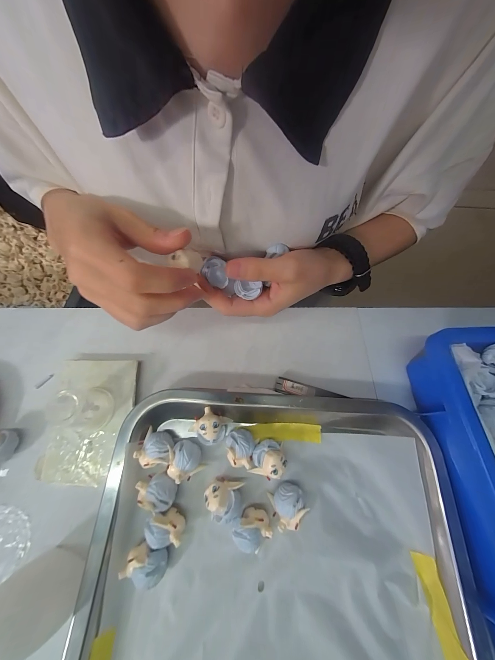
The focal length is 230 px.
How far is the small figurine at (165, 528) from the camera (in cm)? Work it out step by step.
Opposite edges: (175, 507), (175, 547)
Physical span ≈ 2.9 cm
Apparent span = 547 - 507 = 40 px
Distance from the camera = focal length · physical span / apparent span = 230 · 2.9 / 40 = 16.7 cm
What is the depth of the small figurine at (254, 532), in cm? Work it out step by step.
Opposite edges: (252, 505), (252, 553)
Physical span ≈ 3.5 cm
Apparent span = 553 - 505 = 48 px
Distance from the camera = focal length · physical span / apparent span = 230 · 3.5 / 48 = 16.8 cm
